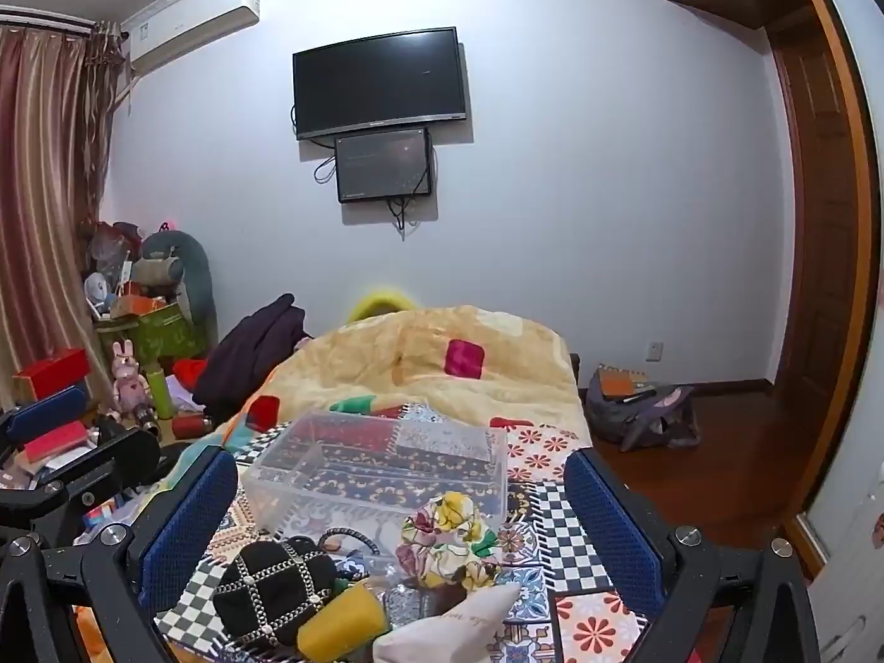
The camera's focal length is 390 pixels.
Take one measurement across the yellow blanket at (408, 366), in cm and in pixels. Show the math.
True size ~ 69.2 cm
Endpoints: (290, 359), (574, 377)
Apparent size = sqrt((574 - 290)**2 + (377 - 359)**2) = 285 px
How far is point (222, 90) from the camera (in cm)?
149.7
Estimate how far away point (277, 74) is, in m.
1.440
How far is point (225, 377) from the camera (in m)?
0.956
